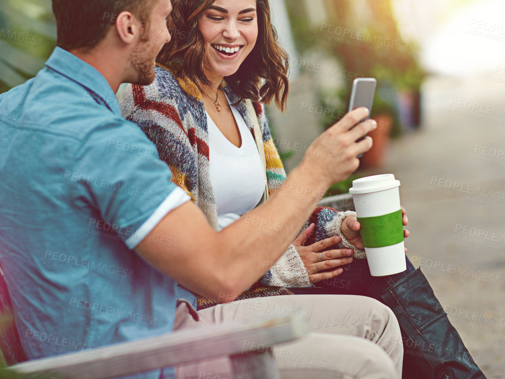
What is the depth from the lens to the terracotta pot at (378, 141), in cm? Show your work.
Edges: (384, 113), (369, 168)
Physical size across the view ≈ 28.3 cm
Size in pixels = √((384 − 369)² + (168 − 113)²) = 57 px
Focal length ≈ 1490 px
Depth = focal length × physical size ÷ size in pixels = 1490 × 28.3 ÷ 57 = 739.8 cm
